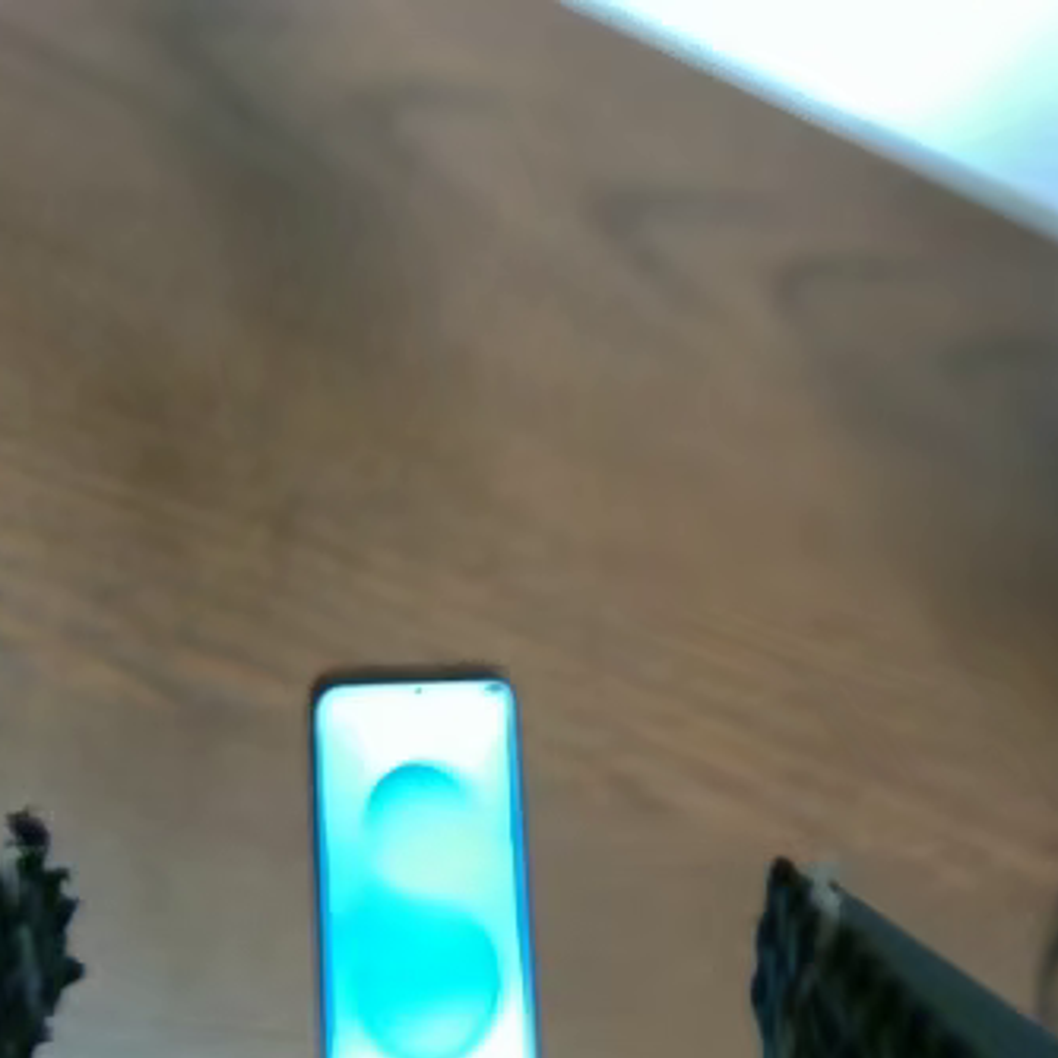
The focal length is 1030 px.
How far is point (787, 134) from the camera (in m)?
0.49
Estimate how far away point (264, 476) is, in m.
0.37
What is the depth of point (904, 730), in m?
0.45
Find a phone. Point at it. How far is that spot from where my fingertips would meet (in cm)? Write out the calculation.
Where the fingertips would meet: at (406, 934), depth ≈ 9.5 cm
Phone: at (426, 967), depth ≈ 35.0 cm
Forward = object depth - fingertip depth = 35.0 - 9.5 = 25.5 cm
Right of the fingertips ≈ 0.4 cm
Down from the fingertips ≈ 10.2 cm
Total distance = √(forward² + right² + down²) = √(25.5² + 0.4² + 10.2²) = 27.5 cm
